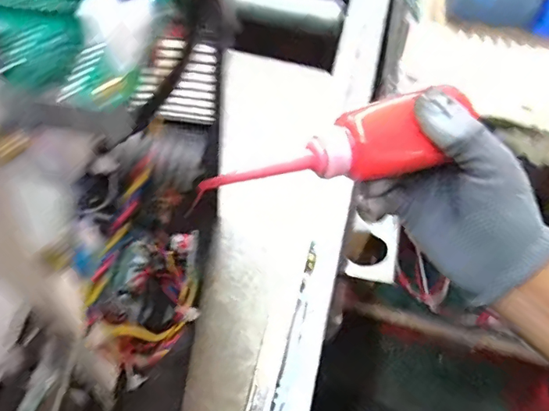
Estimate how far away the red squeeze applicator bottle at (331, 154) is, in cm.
28.0
